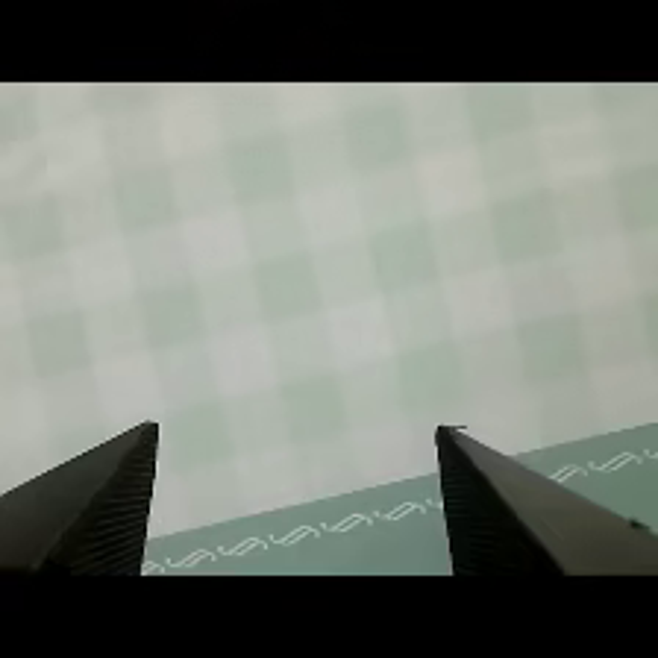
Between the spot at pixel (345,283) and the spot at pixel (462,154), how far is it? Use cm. Around 10.8 cm, point to point.
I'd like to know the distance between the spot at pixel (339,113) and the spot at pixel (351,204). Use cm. Straight line: 5.7 cm.
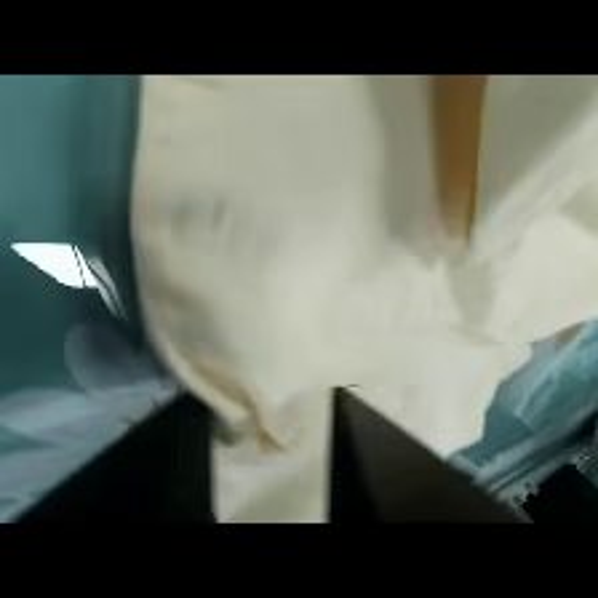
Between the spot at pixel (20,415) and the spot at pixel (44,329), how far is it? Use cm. Around 2.6 cm, point to point.
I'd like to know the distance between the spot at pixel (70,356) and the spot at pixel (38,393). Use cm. Straight line: 1.2 cm.
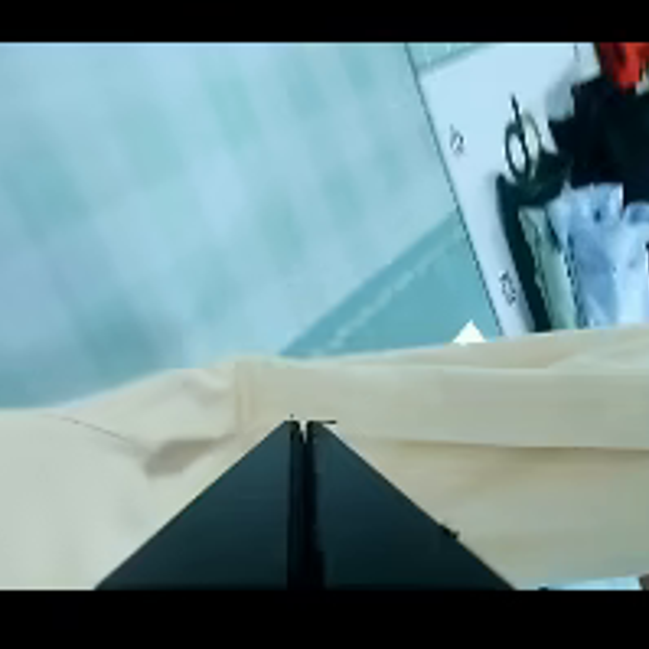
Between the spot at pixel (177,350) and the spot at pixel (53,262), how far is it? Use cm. Around 8.4 cm, point to point.
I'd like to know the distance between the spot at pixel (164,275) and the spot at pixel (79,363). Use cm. Straight line: 7.1 cm.
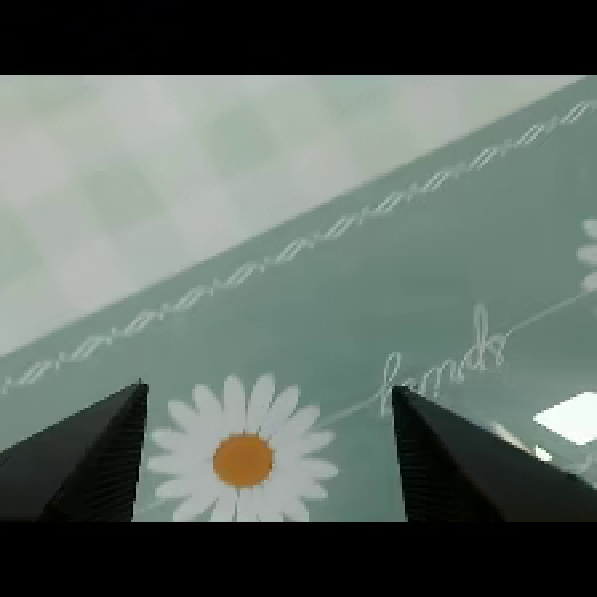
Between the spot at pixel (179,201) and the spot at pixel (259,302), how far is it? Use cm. Around 7.7 cm, point to point.
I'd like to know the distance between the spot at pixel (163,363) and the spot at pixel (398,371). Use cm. Straight line: 14.8 cm.
